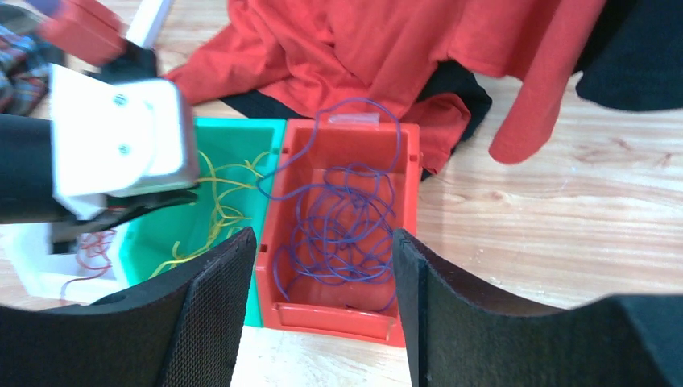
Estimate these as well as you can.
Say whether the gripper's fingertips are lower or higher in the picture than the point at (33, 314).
higher
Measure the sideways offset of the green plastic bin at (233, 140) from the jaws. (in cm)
left 10.0
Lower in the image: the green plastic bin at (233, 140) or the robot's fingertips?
the robot's fingertips
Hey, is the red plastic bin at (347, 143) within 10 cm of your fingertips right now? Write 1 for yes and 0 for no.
0
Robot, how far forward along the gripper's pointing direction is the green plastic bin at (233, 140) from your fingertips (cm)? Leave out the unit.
18.3
